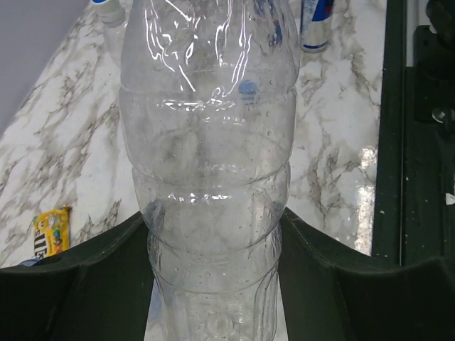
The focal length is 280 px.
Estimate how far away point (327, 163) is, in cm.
41.5
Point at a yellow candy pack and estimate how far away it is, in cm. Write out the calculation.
Pixel: (51, 225)
Endpoints: (34, 233), (68, 231)
Span in the image = sqrt((68 - 34)**2 + (233 - 231)**2) = 34 px
Actual span ~ 5.0 cm
Distance = focal length * actual span / span in the image = 280 * 5.0 / 34 = 41.2 cm
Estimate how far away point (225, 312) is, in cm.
9.7
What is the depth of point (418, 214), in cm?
36.4
